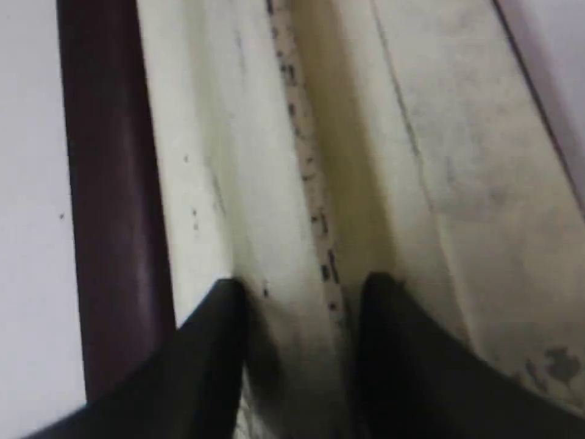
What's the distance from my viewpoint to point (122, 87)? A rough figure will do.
14 cm
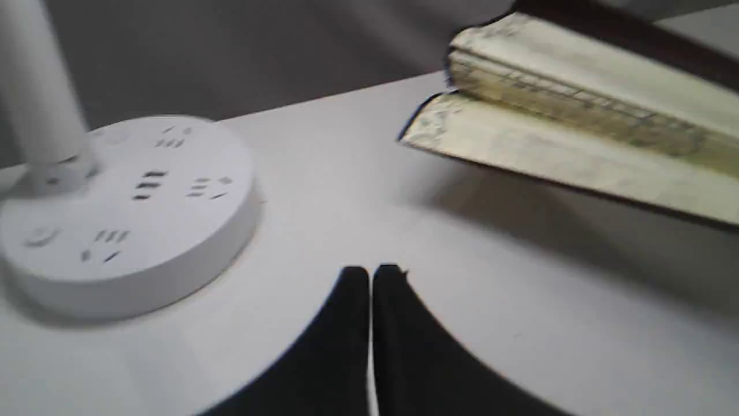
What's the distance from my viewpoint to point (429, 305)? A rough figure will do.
28 cm
